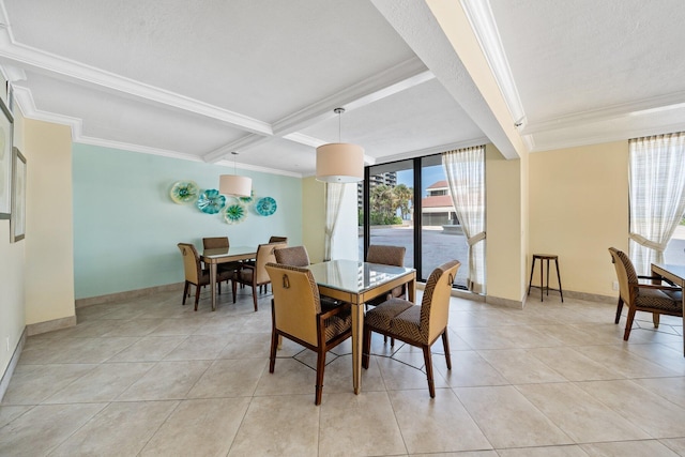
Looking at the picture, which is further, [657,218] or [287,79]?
[657,218]

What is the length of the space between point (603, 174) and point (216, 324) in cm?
554

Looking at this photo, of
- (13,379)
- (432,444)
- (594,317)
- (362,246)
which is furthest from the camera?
(362,246)

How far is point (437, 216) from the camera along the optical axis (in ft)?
14.3

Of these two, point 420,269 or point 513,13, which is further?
point 420,269

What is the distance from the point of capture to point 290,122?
9.36 feet

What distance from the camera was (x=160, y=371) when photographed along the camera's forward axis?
2.08m

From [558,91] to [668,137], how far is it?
88.2 inches

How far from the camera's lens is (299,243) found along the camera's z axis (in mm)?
6461

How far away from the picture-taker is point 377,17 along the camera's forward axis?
58.4 inches

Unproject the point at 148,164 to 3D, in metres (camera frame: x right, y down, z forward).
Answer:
(-3.20, -1.06, 4.15)

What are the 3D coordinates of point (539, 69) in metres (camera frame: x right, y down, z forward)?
(1.58, -1.28, 2.02)

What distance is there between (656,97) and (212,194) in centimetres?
602

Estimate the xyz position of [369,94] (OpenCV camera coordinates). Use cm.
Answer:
(23, -115, 217)

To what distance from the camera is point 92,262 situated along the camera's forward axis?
3.70 metres

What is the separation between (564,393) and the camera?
180cm

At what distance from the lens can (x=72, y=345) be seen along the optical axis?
8.21ft

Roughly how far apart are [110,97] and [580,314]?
231 inches

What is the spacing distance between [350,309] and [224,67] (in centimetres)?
218

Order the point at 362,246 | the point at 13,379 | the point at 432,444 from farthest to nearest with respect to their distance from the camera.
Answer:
the point at 362,246 > the point at 13,379 > the point at 432,444

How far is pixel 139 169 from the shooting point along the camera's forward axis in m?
4.07

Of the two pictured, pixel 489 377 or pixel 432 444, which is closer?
pixel 432 444

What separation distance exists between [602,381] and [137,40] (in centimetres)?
414
